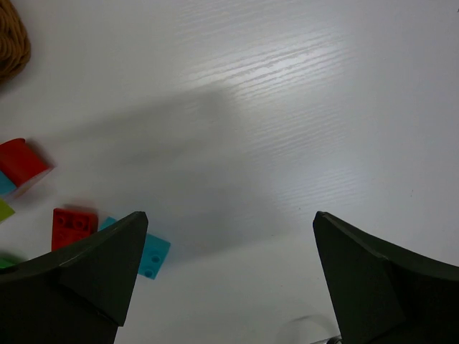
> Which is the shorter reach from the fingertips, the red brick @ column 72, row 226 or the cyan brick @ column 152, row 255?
The cyan brick — that one's closer.
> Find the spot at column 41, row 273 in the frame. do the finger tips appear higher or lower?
The finger tips are higher in the frame.
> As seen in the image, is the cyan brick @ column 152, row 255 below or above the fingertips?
In the image, the cyan brick @ column 152, row 255 is below the fingertips.
